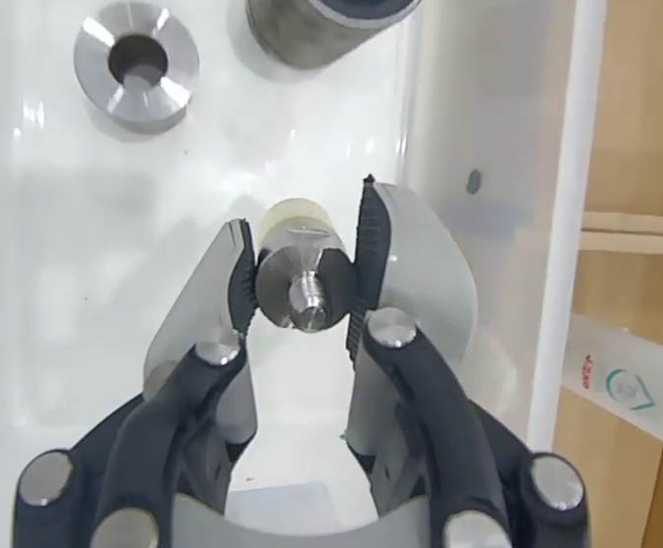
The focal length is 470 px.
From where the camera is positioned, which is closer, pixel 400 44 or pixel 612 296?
pixel 400 44

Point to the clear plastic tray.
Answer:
(496, 16)

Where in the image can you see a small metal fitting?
(294, 285)

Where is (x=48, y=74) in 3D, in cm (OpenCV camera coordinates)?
(-11.4, -7.9, 17.4)

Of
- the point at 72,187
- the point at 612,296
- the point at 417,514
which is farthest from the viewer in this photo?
the point at 612,296

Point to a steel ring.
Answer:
(138, 62)

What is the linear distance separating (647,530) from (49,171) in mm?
431

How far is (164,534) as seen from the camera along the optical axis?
0.200 feet

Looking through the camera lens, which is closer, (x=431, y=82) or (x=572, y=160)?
(x=572, y=160)

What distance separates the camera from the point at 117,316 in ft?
0.672

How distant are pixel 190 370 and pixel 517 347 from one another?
0.385 feet

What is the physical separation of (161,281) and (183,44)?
0.104 meters

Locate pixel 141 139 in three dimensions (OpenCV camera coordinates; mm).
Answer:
(-81, -56, 191)

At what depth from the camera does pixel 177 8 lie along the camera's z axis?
18.2 cm

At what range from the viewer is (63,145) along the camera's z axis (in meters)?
0.183

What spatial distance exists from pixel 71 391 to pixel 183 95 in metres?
0.141

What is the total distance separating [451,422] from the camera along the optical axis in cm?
7.6

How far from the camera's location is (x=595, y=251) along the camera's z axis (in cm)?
27.1

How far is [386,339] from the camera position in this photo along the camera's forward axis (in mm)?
90

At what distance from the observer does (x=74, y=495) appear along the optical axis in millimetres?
71
